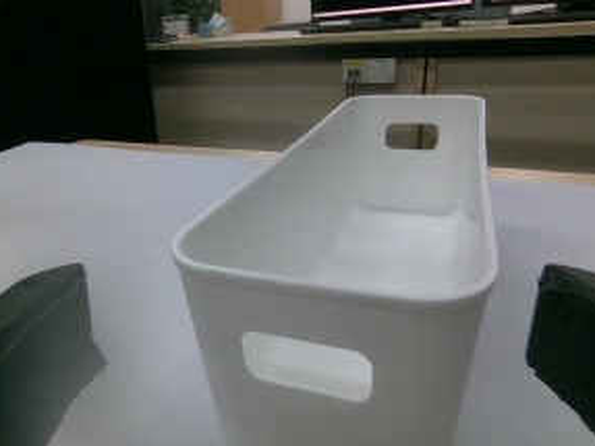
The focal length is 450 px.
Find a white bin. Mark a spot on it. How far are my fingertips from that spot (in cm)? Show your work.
Where the fingertips would meet: pixel (302, 274), depth ~ 11.2 cm
White bin: pixel (336, 262), depth ~ 31.5 cm
Forward = object depth - fingertip depth = 31.5 - 11.2 = 20.3 cm
Right of the fingertips ~ 4.0 cm
Down from the fingertips ~ 0.4 cm
Straight-line distance = sqrt(forward**2 + right**2 + down**2) = sqrt(20.3**2 + 4.0**2 + 0.4**2) = 20.7 cm
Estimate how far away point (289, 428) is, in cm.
15.9
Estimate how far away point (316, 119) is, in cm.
160.9
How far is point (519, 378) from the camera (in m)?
0.22
